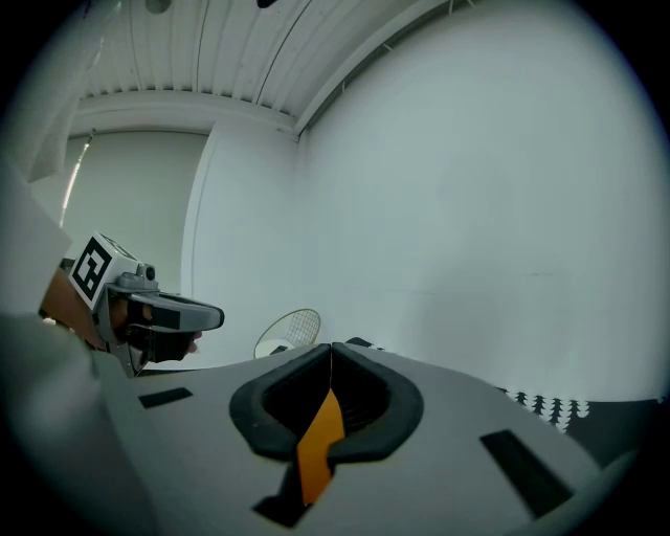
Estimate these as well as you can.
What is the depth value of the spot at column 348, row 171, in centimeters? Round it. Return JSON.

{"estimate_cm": 100}

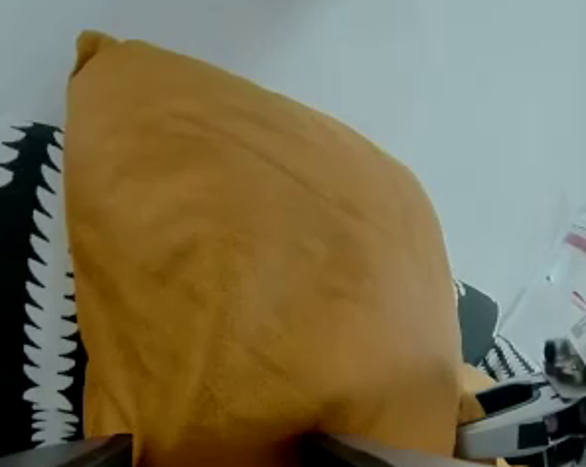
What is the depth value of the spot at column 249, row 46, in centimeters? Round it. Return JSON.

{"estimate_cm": 28}

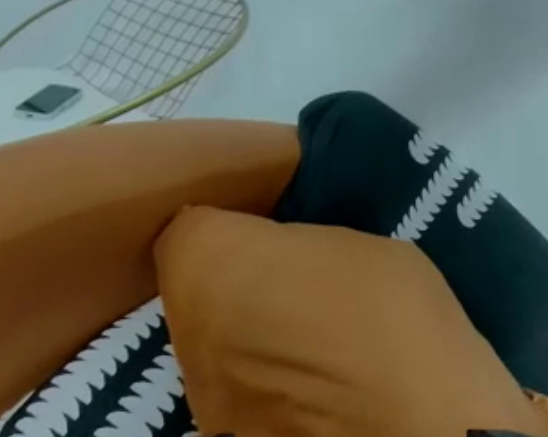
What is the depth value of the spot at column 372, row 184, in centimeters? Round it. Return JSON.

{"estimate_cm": 45}

